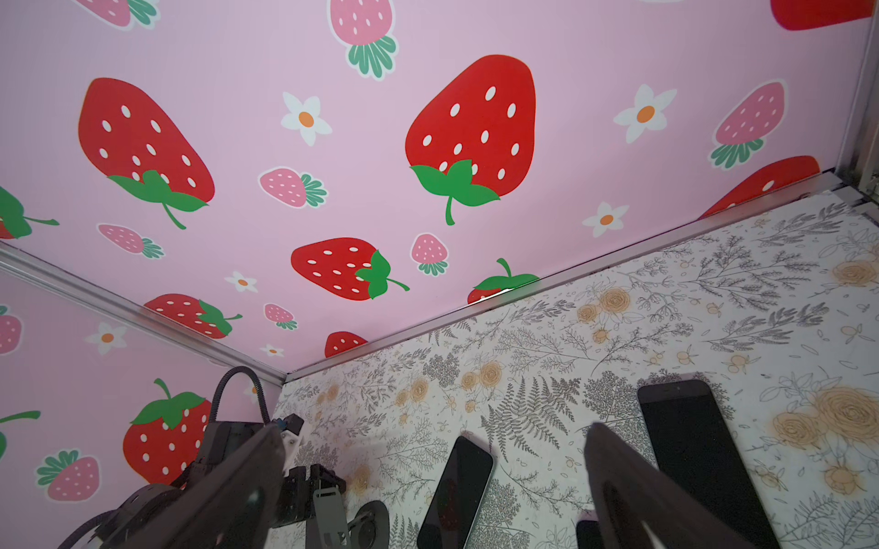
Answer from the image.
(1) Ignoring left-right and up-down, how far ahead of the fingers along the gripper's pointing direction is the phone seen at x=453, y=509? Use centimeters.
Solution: The phone seen at x=453, y=509 is 18.0 cm ahead.
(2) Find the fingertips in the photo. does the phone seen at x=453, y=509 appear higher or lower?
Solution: The phone seen at x=453, y=509 is lower in the photo.
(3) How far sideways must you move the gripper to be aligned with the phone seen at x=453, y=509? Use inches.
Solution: It comes to 1.0 in to the right.
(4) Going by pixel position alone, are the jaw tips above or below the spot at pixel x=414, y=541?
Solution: The jaw tips appear above the spot at pixel x=414, y=541 in the photo.
